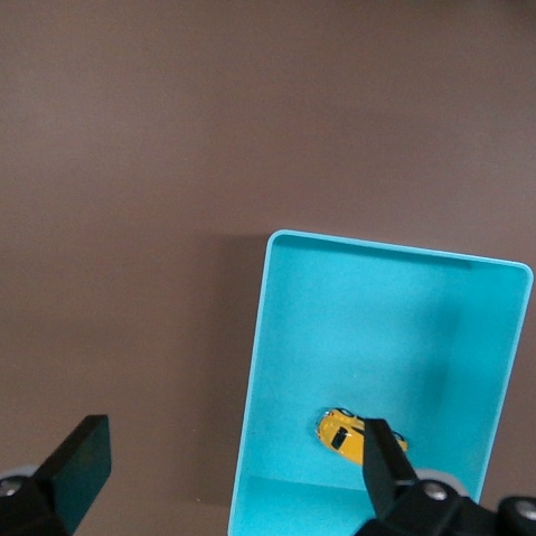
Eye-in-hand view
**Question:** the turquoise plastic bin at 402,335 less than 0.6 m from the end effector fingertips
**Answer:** Yes

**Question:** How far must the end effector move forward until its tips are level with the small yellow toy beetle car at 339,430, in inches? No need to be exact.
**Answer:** About 12 in along the axis.

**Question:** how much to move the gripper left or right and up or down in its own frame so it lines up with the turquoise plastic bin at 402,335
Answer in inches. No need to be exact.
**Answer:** To line the gripper up with the turquoise plastic bin at 402,335 in its own frame, it should move 7 in to the right and 2 in down.

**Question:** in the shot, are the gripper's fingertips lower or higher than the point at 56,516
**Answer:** The gripper's fingertips are higher in the shot.

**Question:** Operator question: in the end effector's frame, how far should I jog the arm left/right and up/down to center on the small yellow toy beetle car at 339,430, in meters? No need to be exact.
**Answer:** It's 0.09 m to the right and 0.16 m down in the gripper's frame.

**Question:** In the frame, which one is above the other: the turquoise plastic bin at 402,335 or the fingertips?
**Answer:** The turquoise plastic bin at 402,335 appears above the fingertips in the frame.

